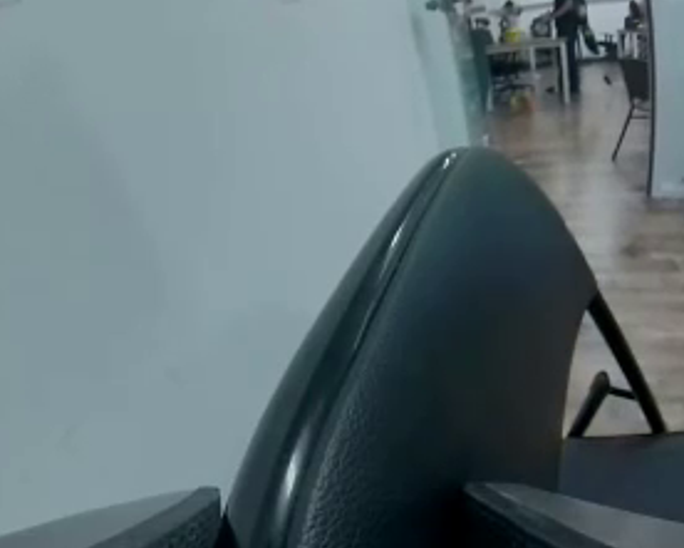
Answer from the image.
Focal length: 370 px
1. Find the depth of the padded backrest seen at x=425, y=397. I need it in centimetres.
The camera is 9.3 cm from the padded backrest seen at x=425, y=397.
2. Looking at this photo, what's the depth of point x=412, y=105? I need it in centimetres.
Somewhere near 96.5 cm.
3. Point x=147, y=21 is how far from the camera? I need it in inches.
Approximately 10.5 in.
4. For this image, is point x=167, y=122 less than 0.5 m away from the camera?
Yep.
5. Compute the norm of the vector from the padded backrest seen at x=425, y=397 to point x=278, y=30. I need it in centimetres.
approx 49.4 cm
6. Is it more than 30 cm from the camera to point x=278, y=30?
Yep.
